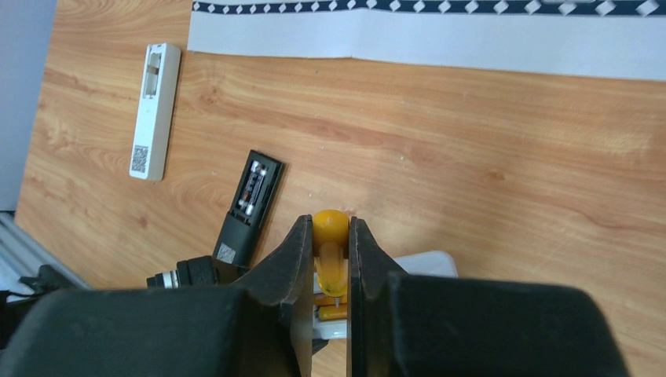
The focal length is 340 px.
The range from the camera to pixel (102,294) is 3 centimetres.
From the viewpoint of this photo, pixel (279,134) is 30 centimetres away.
Straight-line distance, pixel (102,294) to pixel (471,23): 25 centimetres.
distance from pixel (532,358) to pixel (279,134) is roughly 28 centimetres
From where the picture was taken, pixel (98,16) is about 47 centimetres away.
